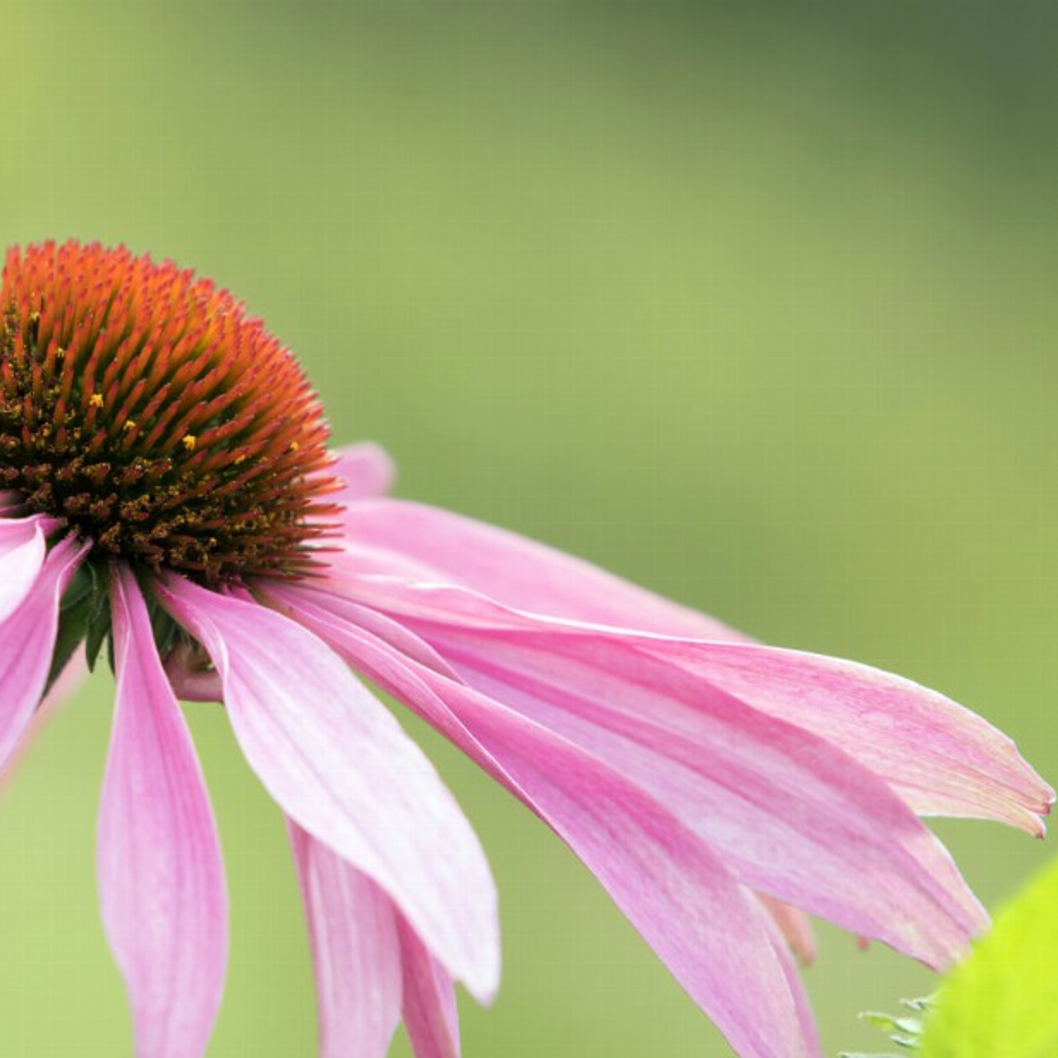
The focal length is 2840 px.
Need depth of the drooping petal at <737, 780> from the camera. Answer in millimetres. 167
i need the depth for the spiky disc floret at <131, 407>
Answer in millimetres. 193
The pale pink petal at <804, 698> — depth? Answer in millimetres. 170
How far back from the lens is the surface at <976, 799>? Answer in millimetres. 169
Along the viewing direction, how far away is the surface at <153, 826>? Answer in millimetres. 148
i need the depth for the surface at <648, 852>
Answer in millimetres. 163
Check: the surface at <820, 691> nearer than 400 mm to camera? Yes.
